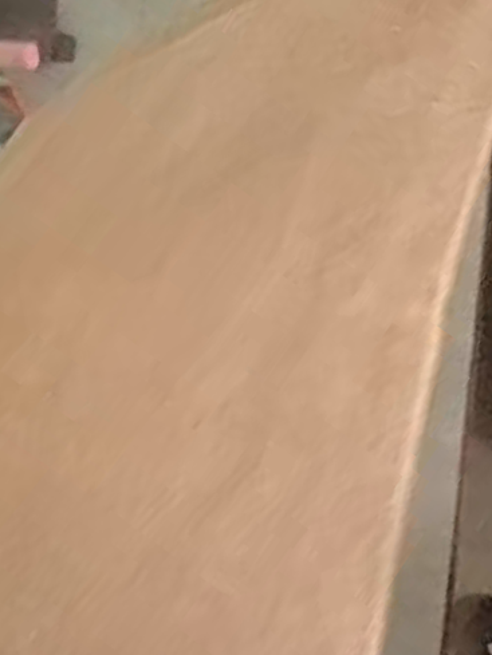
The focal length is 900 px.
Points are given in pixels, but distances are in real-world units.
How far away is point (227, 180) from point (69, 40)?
1.690 feet

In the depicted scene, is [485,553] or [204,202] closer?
[204,202]

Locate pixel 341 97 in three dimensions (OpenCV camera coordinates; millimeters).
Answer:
(50, -122, 466)

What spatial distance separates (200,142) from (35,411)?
0.161m

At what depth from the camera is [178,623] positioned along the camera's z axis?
0.406 metres

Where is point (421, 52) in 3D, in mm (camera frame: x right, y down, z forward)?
(93, -146, 462)

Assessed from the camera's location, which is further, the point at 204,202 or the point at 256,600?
the point at 204,202

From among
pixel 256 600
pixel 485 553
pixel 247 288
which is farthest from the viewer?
pixel 485 553

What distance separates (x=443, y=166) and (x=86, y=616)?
0.269m

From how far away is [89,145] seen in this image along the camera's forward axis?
0.495m

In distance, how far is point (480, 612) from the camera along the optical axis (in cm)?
117.2

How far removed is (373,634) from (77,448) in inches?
6.58

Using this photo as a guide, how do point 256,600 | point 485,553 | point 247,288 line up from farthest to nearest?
point 485,553 → point 247,288 → point 256,600

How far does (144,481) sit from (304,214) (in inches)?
5.91

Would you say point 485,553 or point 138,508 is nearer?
point 138,508

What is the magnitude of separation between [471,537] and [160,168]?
967mm

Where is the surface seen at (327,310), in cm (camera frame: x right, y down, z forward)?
(3.9, -0.8, 42.3)

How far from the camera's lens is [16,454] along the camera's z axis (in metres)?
0.452

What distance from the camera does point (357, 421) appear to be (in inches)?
16.02

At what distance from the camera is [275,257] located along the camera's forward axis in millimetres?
441

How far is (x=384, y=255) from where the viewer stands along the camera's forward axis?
424 mm

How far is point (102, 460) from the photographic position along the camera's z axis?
0.439 metres

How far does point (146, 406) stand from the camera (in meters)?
0.444
